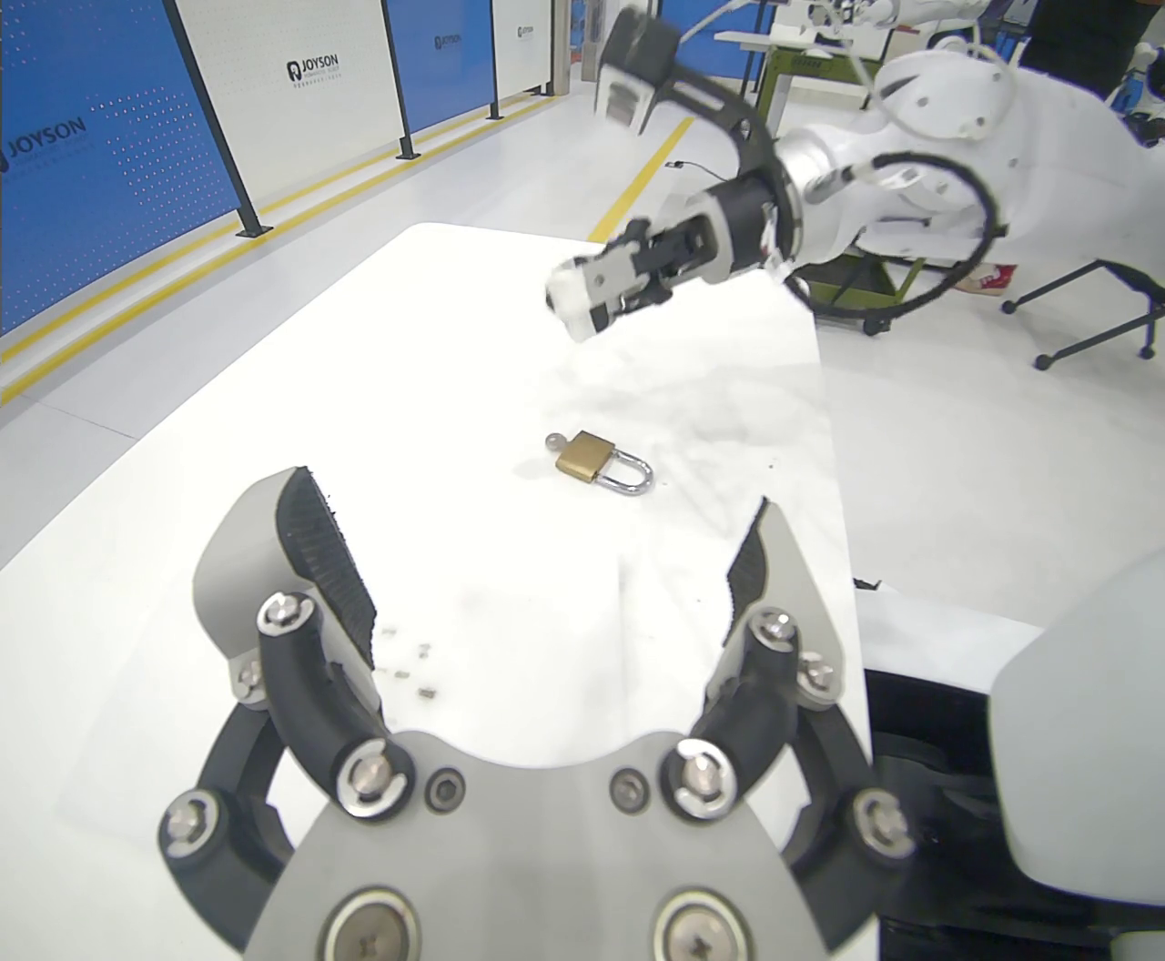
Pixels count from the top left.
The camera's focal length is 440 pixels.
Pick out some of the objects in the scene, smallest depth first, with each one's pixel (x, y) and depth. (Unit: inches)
brass padlock: [583, 458]; 13.9 in
white partition panel: [298, 90]; 90.2 in
blue partition panel: [444, 51]; 122.5 in
white partition panel: [521, 28]; 145.2 in

